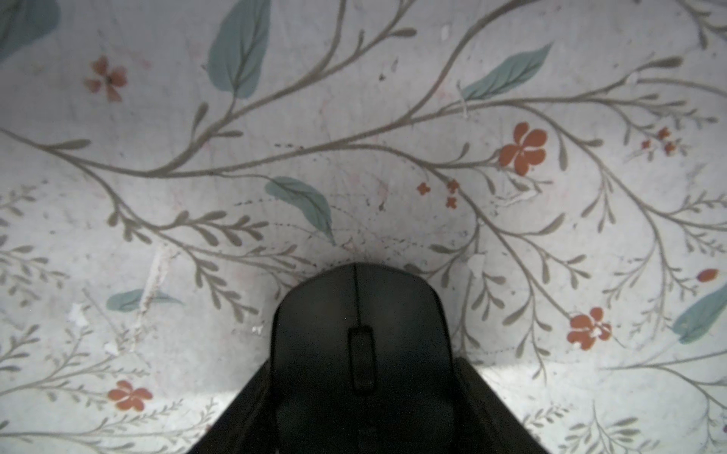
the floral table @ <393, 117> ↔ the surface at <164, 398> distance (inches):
5.0
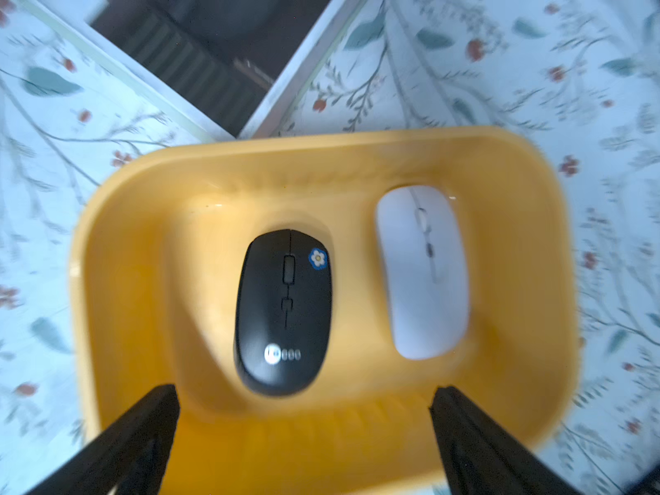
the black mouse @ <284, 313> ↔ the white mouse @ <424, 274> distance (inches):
3.7
